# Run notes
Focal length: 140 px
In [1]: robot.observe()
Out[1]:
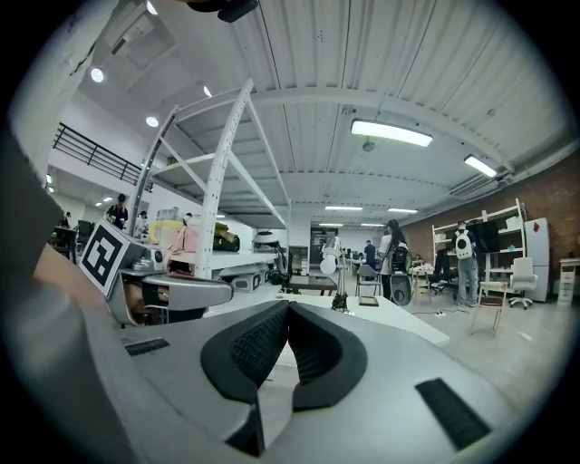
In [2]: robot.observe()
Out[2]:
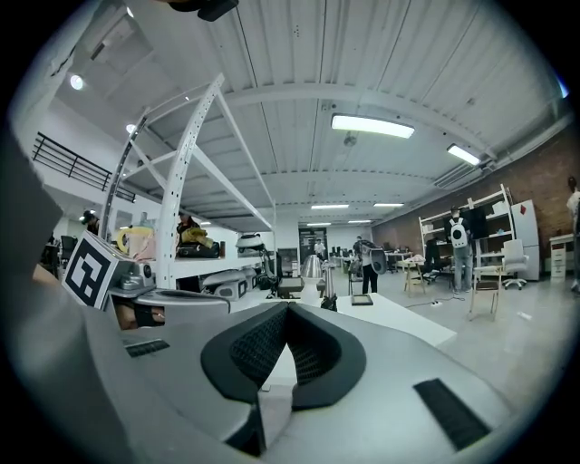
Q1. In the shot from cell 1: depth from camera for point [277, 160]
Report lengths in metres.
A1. 2.64

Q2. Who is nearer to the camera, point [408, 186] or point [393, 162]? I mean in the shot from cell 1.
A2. point [393, 162]

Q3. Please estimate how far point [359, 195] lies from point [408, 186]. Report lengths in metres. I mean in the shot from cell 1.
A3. 1.50

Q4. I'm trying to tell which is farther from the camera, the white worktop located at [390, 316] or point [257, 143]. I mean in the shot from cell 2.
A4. point [257, 143]

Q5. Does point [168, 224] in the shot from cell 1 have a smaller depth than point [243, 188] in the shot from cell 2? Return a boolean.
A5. true

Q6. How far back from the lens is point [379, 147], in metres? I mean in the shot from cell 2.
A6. 2.07

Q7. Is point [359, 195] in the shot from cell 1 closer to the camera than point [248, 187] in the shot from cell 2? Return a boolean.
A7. false

